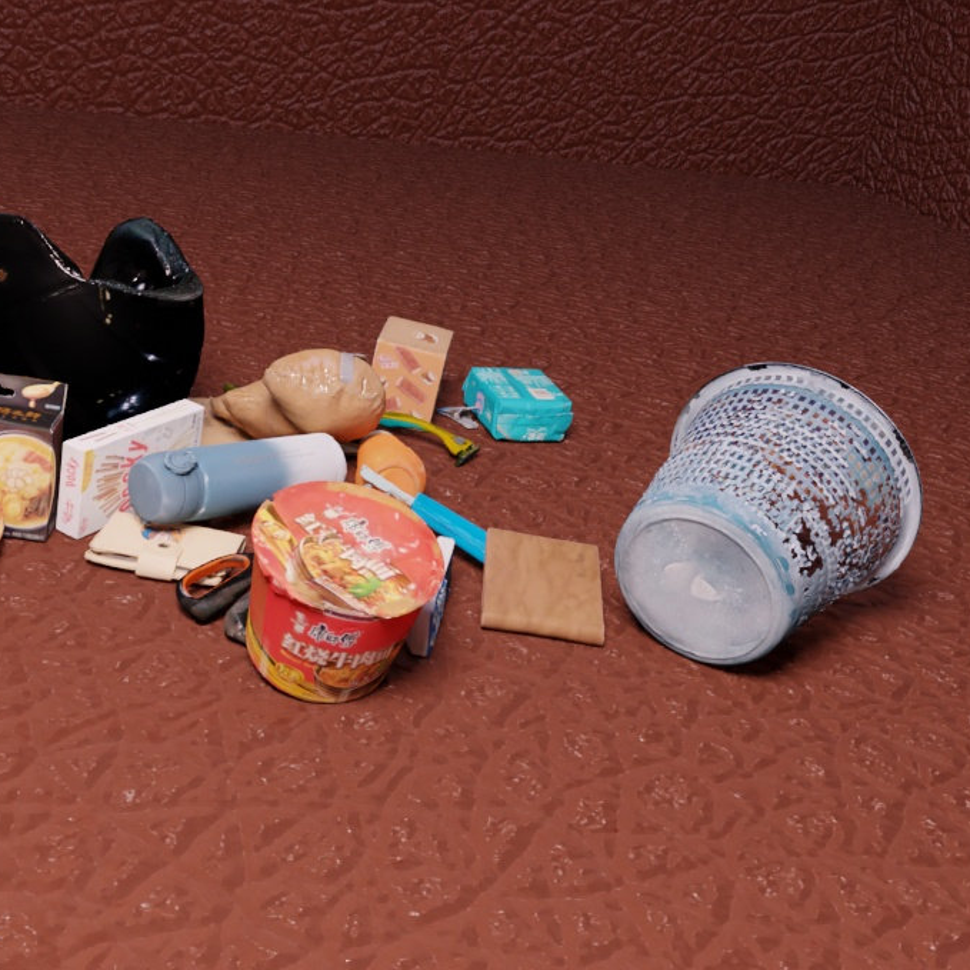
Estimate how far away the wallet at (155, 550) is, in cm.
108.2
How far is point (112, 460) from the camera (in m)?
1.132
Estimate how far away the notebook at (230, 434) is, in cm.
137.9
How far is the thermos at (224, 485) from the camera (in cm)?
114.8
